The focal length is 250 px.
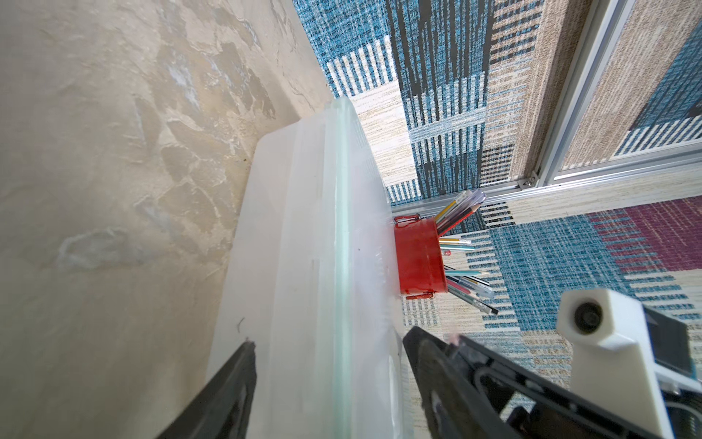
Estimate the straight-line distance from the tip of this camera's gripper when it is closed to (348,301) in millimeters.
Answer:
18

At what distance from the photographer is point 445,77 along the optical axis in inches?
16.25

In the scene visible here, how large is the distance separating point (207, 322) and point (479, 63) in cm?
48.5

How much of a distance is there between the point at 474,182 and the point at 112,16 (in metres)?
0.666

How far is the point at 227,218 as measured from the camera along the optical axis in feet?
0.465

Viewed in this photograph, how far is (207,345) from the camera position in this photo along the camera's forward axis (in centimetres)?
11.7

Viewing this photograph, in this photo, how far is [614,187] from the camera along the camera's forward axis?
1.722ft

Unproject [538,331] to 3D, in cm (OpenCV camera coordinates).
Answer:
(37.5, 20.9, 46.2)

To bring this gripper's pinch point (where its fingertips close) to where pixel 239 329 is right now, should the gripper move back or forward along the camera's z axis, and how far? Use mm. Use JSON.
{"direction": "forward", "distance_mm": 20}

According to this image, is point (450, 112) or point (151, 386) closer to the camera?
point (151, 386)

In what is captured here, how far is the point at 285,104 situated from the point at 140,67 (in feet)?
0.440

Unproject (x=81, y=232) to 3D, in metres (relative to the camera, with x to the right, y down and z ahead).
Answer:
(-0.086, 0.006, 0.081)

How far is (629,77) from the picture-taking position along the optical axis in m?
0.395

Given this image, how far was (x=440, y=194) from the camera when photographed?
65.1 centimetres

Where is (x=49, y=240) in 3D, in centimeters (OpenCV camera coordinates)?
(-8.8, 0.8, 7.4)

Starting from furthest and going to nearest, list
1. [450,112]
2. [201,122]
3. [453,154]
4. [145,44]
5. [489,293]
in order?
[453,154] > [450,112] > [489,293] > [201,122] > [145,44]

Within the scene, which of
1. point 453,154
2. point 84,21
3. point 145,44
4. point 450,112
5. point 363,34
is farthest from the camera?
point 453,154

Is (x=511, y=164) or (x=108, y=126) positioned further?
(x=511, y=164)

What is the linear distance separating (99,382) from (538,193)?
2.430 feet

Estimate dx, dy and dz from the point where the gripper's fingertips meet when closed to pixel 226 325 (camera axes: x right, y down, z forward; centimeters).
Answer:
(-5.5, 0.0, 2.4)

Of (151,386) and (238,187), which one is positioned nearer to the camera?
(151,386)

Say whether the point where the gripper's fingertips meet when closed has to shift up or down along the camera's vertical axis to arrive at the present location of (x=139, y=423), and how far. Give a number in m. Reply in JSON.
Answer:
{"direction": "down", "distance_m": 0.020}

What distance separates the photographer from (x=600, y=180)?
1.765 ft

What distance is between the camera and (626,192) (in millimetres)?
513

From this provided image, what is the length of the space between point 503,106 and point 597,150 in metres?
0.260

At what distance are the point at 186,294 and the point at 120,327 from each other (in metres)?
0.026

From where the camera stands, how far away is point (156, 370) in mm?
95
